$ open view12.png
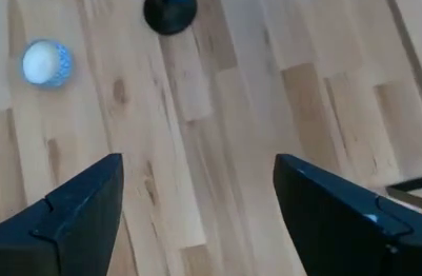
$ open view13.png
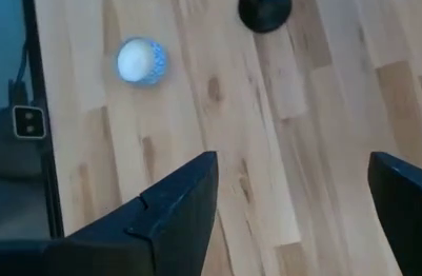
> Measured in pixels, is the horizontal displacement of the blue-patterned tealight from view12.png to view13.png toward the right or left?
right
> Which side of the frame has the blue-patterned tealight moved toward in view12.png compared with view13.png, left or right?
left
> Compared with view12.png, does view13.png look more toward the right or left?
left
